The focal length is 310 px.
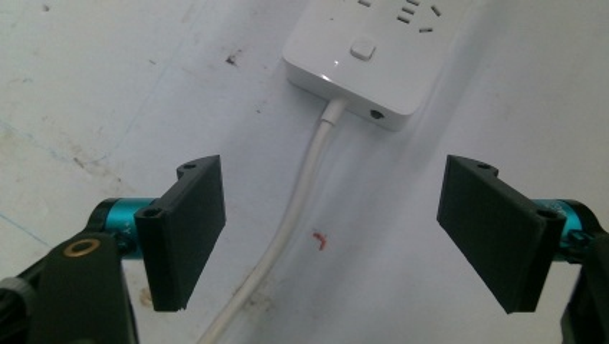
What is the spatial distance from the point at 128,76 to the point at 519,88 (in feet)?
0.87

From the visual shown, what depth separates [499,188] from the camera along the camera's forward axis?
3.27 inches

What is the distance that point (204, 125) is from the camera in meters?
0.21

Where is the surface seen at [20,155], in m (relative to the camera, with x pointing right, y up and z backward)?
(-0.200, 0.012, -0.218)

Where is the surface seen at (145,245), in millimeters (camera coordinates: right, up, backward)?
(-38, -18, -74)

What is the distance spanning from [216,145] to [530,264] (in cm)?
18.0

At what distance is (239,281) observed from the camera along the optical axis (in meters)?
0.19

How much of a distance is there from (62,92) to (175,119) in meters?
0.09

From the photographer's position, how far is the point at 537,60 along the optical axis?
20.0 cm

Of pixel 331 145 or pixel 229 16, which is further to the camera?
pixel 229 16

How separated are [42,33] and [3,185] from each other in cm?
11.6

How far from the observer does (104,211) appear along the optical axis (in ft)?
0.27

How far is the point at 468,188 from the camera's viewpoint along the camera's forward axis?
0.10 metres

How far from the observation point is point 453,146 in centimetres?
19.5

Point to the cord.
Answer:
[295, 215]

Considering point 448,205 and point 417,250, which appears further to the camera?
point 417,250

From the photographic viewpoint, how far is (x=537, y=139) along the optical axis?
0.19m

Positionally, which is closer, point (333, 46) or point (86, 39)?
point (333, 46)
